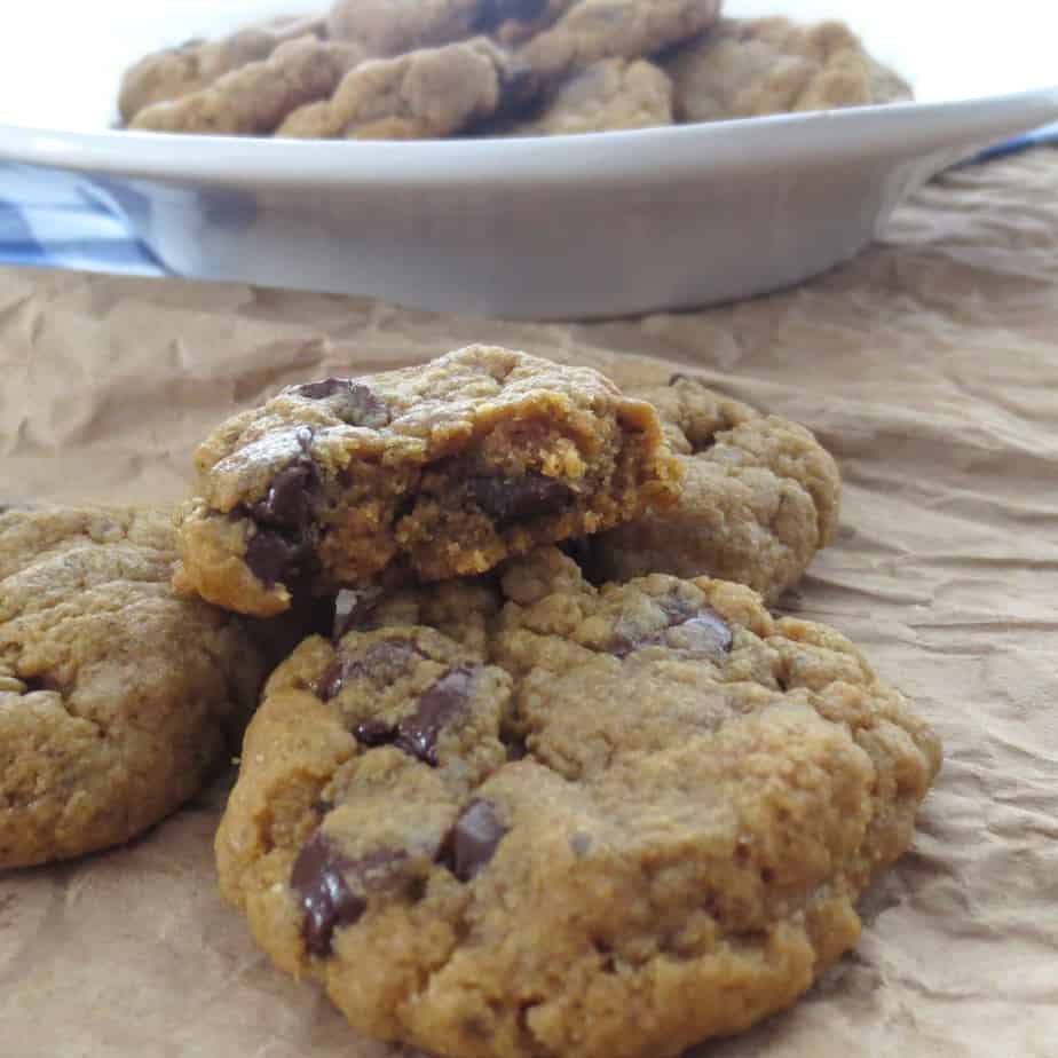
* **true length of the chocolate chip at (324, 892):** 1.3 centimetres
